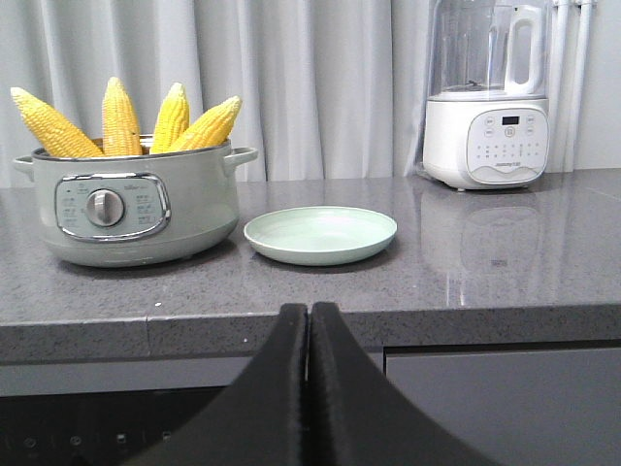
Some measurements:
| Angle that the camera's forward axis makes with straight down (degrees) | 72° |
